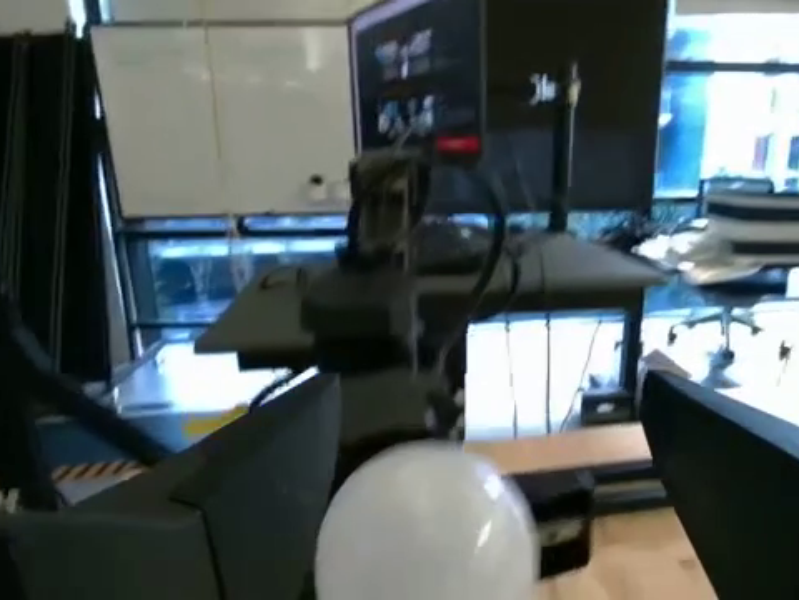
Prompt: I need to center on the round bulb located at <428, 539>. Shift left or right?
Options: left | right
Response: left

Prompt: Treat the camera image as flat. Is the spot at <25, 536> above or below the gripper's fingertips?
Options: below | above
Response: below

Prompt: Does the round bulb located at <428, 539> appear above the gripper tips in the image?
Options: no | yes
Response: no

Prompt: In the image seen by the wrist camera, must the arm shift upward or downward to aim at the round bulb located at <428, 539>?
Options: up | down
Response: down

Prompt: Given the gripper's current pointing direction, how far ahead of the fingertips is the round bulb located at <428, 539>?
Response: 0.5 centimeters

